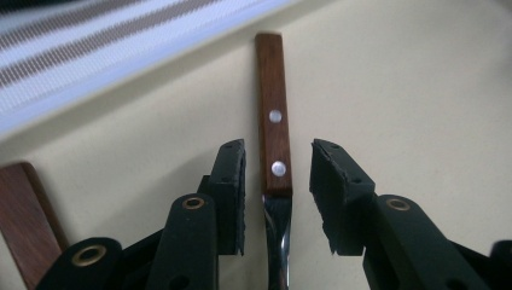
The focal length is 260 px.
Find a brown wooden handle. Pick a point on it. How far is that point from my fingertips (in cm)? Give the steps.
Where the fingertips would meet: at (278, 162), depth ≈ 11.4 cm
Brown wooden handle: at (274, 139), depth ≈ 12.1 cm
Forward = object depth − fingertip depth = 12.1 − 11.4 = 0.7 cm
Right of the fingertips ≈ -0.1 cm
Down from the fingertips ≈ -1.0 cm
Distance = √(forward² + right² + down²) = √(0.7² + (-0.1)² + (-1.0)²) = 1.2 cm
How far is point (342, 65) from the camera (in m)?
0.170
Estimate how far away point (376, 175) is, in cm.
14.2
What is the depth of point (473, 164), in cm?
15.6
